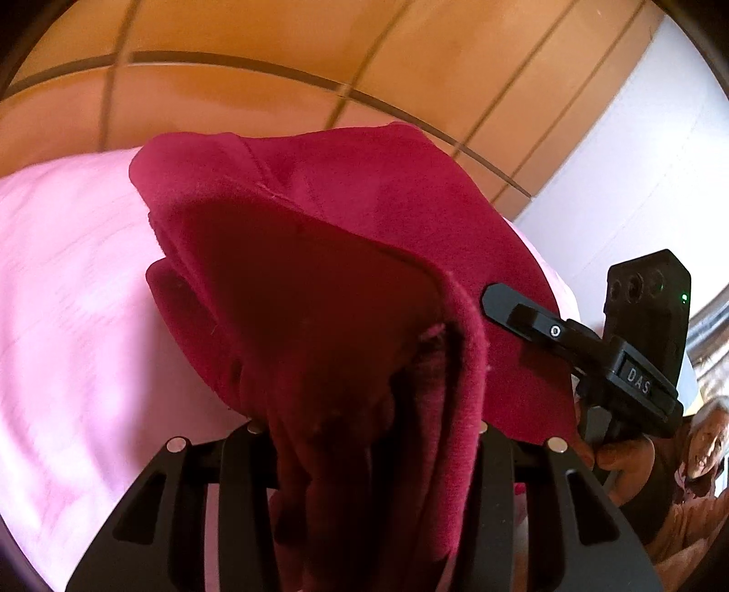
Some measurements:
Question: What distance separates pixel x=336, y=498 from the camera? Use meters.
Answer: 0.062

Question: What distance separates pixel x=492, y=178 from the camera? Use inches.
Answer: 32.3

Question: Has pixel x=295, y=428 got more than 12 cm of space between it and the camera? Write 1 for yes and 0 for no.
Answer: 0

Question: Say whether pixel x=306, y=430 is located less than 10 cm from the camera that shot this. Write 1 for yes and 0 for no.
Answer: 1

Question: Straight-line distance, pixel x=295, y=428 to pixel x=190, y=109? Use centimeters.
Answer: 44.4

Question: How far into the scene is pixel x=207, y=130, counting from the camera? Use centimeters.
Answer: 32.0

